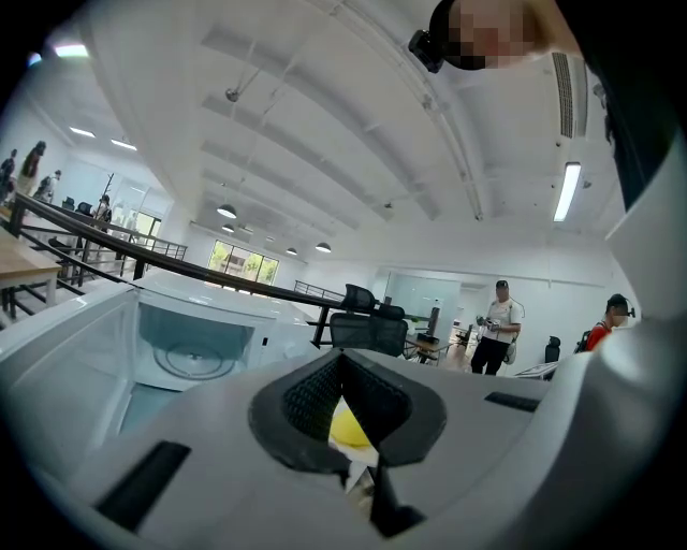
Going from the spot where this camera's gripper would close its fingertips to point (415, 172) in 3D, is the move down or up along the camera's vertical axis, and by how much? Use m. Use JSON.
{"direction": "up", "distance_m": 2.005}

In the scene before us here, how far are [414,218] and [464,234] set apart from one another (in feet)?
4.56

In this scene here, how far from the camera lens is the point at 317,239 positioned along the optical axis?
21.071ft

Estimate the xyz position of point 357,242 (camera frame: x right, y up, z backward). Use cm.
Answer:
(58.8, 108.7, -576.8)

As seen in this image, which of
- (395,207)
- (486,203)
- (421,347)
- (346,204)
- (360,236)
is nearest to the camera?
(421,347)

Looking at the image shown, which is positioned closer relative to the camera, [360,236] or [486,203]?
[486,203]

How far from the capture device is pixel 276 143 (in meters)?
2.63

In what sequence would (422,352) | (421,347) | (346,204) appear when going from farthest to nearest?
(346,204)
(421,347)
(422,352)

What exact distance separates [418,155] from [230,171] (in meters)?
4.78

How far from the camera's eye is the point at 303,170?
11.646 ft

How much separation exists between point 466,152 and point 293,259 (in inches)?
235.76

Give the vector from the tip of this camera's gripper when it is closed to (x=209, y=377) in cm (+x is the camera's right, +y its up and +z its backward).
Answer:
(-35.5, -22.5, -20.2)

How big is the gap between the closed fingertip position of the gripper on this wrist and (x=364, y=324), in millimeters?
1149

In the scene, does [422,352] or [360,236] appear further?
[360,236]

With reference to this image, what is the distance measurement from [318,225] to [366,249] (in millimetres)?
2178

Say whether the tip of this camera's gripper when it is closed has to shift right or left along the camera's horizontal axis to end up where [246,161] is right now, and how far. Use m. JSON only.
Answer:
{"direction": "left", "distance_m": 2.480}

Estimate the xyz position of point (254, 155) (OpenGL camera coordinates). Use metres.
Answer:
(-2.103, 2.846, -3.156)

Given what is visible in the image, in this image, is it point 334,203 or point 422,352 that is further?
point 334,203

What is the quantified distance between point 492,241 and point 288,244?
6345mm

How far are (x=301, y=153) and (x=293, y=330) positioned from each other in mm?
3771

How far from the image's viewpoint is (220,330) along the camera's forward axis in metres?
0.50

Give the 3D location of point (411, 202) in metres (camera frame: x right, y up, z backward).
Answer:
(1.680, 1.679, -3.543)

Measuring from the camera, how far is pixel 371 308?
4.148 ft

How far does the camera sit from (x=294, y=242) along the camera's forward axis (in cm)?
609.2

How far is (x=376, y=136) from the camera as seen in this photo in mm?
2236

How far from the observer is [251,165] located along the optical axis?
11.450 ft

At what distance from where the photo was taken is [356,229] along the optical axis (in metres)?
5.88
